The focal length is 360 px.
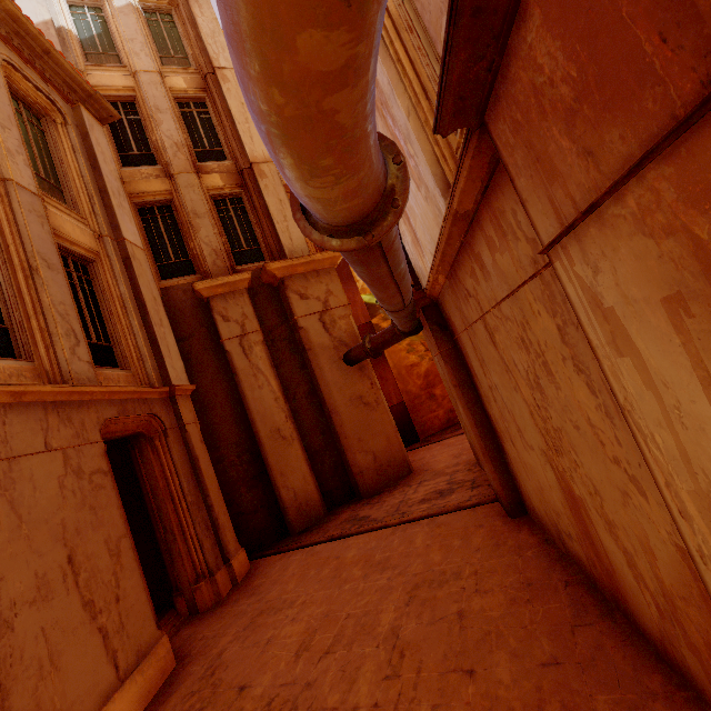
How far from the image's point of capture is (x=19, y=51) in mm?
7719

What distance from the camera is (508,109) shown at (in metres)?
1.53

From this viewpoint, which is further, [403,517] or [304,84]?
[403,517]

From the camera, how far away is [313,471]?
34.8 feet

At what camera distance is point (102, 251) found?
8.23m

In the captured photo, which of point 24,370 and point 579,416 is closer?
point 579,416

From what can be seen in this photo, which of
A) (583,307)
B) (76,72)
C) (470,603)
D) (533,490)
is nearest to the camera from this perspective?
(583,307)

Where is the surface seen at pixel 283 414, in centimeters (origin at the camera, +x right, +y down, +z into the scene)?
(-208, 173, 1034)

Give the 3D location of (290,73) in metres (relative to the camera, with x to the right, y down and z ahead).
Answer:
(-0.20, -0.85, 1.07)

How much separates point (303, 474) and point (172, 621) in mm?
4213

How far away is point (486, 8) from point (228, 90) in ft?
47.6

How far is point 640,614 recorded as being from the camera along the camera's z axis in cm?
295

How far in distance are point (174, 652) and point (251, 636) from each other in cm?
158

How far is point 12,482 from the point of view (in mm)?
4328

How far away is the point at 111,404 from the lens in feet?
21.1

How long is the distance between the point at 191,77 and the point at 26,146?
7.75 meters

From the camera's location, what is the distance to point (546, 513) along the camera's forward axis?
15.4 feet

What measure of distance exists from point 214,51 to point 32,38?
6357 millimetres

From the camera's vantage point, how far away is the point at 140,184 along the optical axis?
1088cm

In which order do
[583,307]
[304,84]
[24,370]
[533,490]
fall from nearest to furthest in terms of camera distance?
[304,84] → [583,307] → [533,490] → [24,370]

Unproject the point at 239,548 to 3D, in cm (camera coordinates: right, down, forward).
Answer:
(-276, 458, 845)

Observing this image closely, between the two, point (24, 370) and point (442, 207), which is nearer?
point (442, 207)

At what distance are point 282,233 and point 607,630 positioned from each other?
11.7 metres
